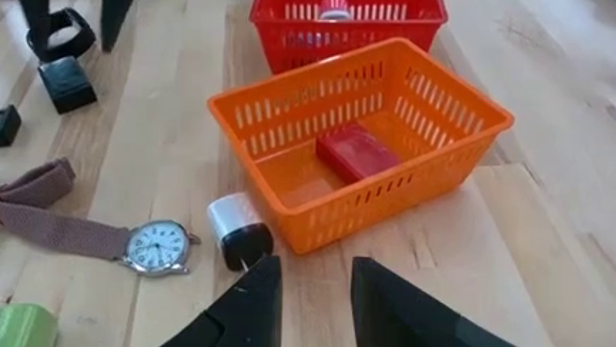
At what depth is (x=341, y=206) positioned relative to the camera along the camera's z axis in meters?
0.251

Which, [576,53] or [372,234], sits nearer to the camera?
[372,234]

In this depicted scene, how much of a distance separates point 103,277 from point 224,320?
22.9cm

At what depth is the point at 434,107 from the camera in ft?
1.077

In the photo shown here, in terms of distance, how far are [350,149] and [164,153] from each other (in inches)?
5.47

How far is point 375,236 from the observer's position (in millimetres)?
291

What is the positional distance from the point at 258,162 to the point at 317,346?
14.3 centimetres

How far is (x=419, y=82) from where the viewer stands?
336 millimetres

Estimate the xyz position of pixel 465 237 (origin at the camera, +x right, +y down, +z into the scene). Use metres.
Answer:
(0.096, 0.040, 0.291)

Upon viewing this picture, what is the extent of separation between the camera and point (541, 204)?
0.310 metres

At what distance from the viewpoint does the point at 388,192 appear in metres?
0.269

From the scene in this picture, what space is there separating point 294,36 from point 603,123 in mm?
245

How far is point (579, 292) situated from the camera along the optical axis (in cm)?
26.5

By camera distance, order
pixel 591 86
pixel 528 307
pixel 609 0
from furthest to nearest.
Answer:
pixel 609 0 → pixel 591 86 → pixel 528 307

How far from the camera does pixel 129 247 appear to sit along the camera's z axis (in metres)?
0.276

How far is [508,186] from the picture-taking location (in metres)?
0.321

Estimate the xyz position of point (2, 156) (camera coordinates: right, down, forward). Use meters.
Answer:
(-0.238, -0.014, 0.344)

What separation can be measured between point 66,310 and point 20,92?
0.810 ft

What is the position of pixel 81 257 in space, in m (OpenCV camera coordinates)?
(-0.141, 0.053, 0.278)

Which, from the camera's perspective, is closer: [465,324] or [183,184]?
[465,324]

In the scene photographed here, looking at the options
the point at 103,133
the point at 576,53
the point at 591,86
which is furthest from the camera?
the point at 576,53

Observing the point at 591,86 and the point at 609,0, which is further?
the point at 609,0

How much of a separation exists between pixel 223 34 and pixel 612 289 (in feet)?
1.256
